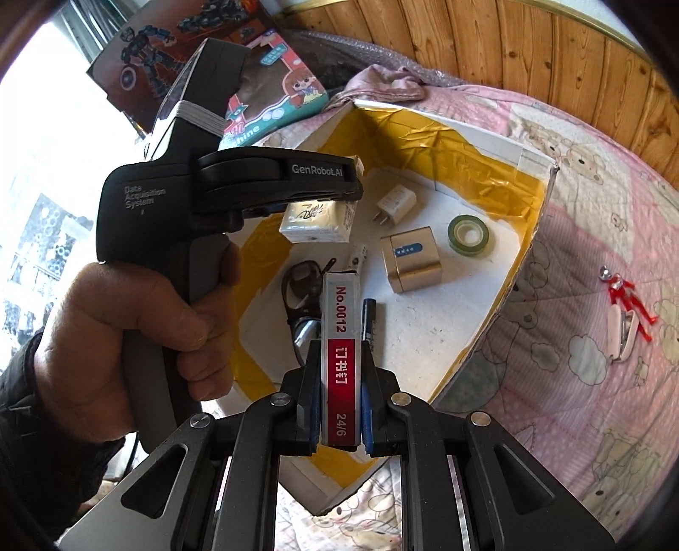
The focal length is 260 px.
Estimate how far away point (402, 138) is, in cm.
26.0
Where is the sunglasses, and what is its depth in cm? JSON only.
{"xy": [300, 279], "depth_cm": 31.4}
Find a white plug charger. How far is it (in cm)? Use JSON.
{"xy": [392, 203], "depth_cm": 30.3}
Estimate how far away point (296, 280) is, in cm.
31.5
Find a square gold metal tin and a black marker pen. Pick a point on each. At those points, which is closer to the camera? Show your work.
Square gold metal tin: pixel (414, 264), depth ≈ 23.8 cm
Black marker pen: pixel (368, 313), depth ≈ 27.4 cm
Compare the depths: 23.8 < 27.4
Closer: square gold metal tin
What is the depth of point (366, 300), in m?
0.280
